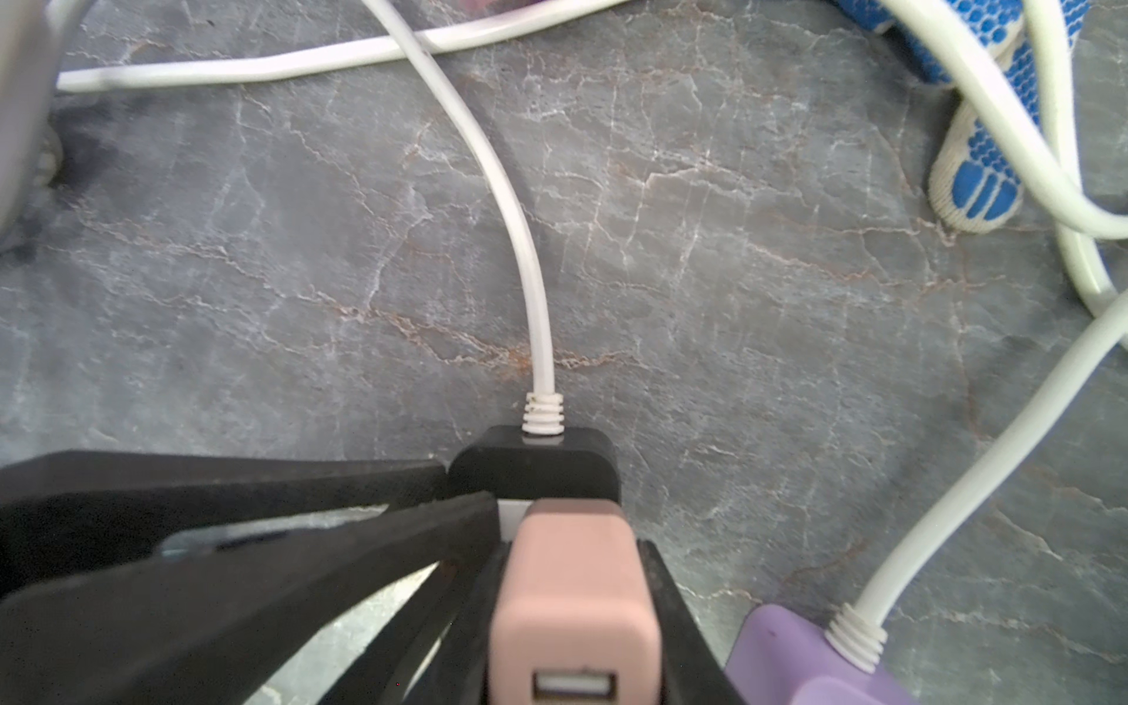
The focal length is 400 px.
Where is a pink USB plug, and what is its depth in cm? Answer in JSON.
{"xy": [573, 630], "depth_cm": 5.9}
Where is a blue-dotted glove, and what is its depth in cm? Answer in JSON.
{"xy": [973, 182], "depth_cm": 13.0}
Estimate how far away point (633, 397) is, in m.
0.140
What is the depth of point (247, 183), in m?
0.153
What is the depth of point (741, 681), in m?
0.120
